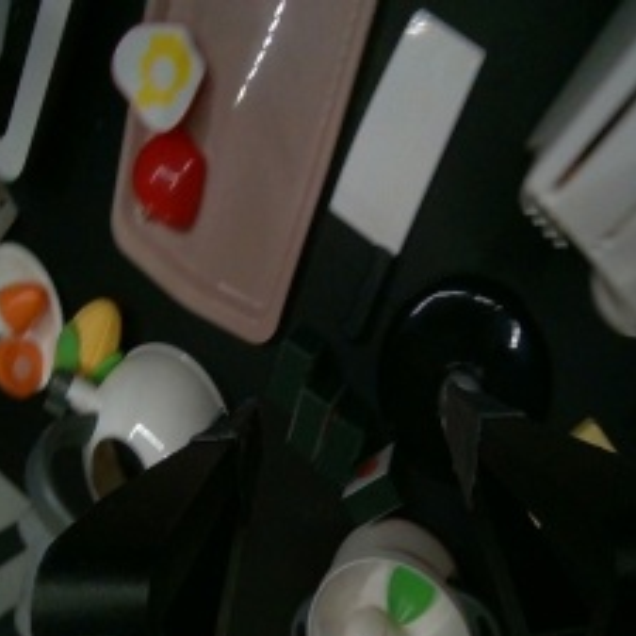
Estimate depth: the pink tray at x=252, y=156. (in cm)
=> 32.1
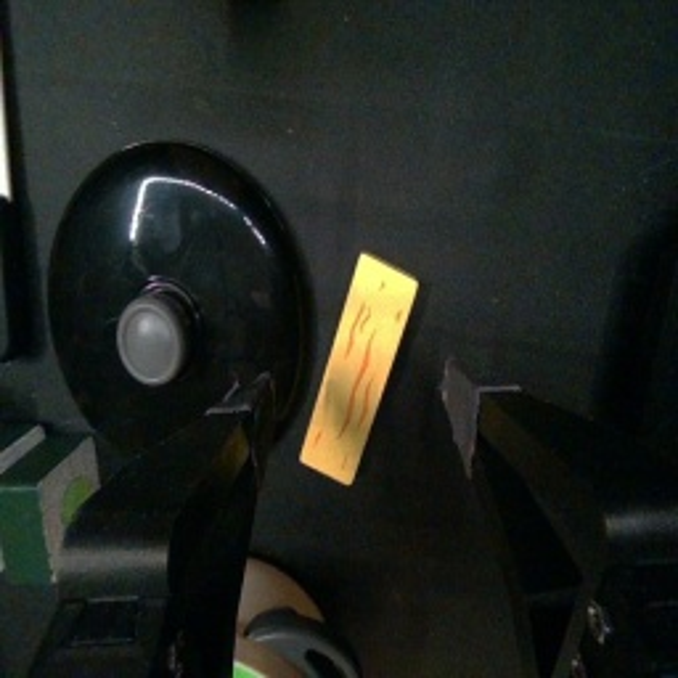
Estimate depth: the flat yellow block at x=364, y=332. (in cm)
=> 17.5
